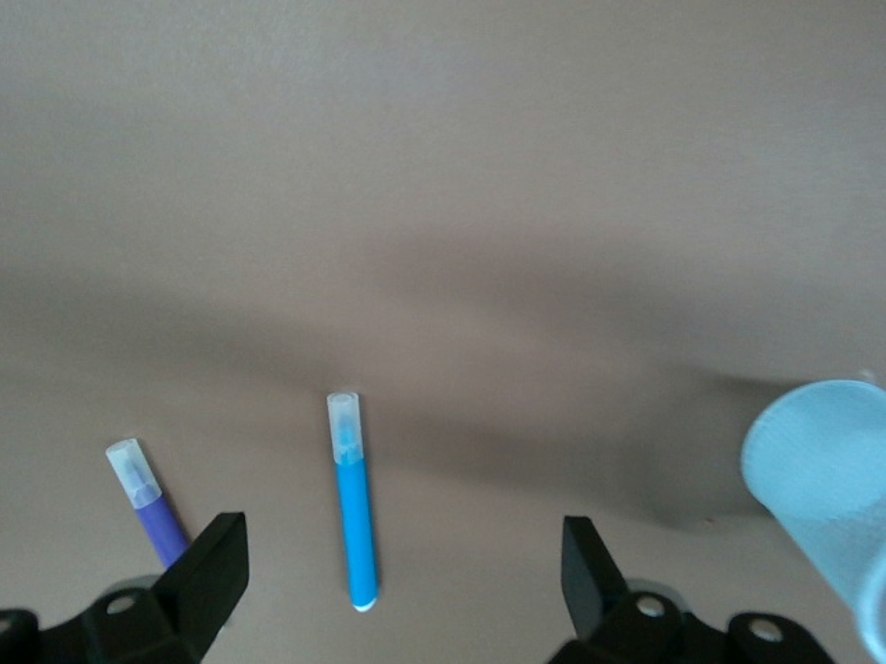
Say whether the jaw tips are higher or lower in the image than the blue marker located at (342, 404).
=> In the image, the jaw tips appear lower than the blue marker located at (342, 404).
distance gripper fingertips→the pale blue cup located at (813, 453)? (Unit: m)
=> Distance is 0.179 m.
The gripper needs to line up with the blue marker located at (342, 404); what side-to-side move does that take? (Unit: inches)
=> It's 1.6 in left.
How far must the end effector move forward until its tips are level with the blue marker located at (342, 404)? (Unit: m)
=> Around 0.110 m forward.
